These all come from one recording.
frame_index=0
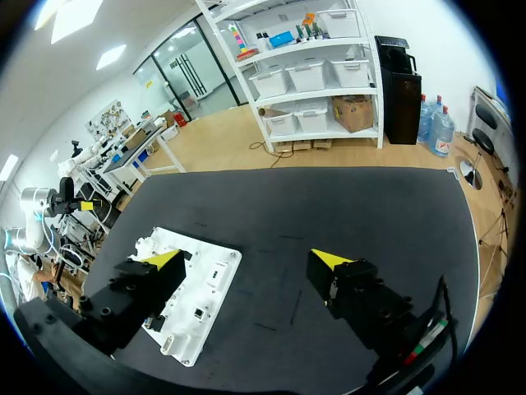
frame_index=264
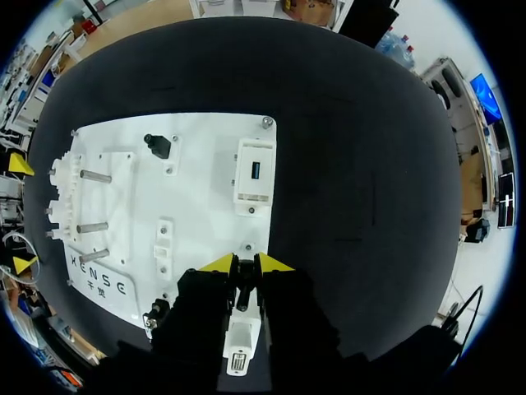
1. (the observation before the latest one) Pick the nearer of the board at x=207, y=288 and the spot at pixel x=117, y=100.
board at x=207, y=288
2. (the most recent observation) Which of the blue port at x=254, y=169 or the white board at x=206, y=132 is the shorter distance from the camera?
blue port
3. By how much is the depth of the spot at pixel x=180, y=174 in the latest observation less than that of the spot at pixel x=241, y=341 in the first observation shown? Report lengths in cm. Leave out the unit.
4.7
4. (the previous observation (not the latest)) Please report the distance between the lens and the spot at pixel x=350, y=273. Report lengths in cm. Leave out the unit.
6.7
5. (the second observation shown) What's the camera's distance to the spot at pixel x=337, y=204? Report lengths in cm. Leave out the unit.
15.5
